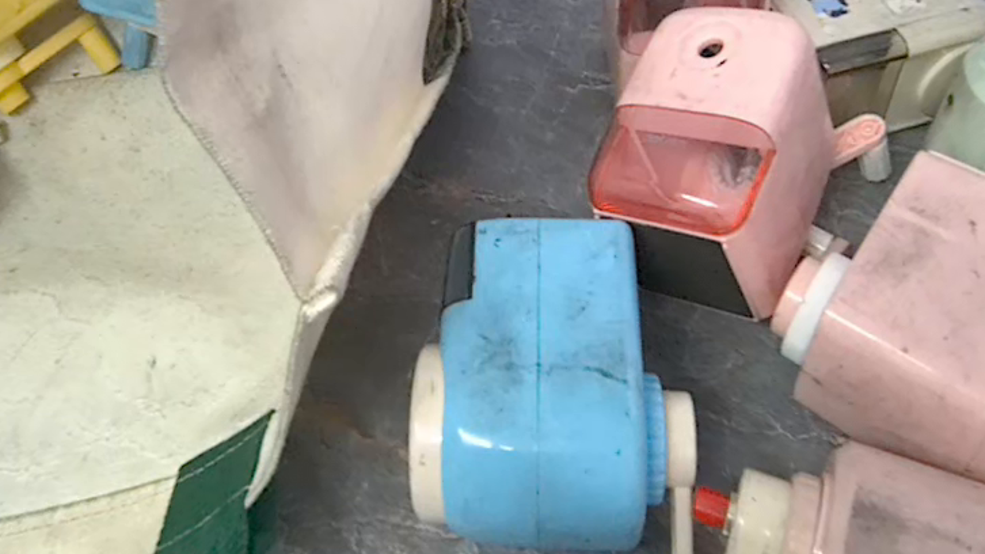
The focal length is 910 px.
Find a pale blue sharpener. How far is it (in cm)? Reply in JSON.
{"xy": [552, 439], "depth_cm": 24.2}
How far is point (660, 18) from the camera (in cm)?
32.9
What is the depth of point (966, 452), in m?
0.246
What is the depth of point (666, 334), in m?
0.320
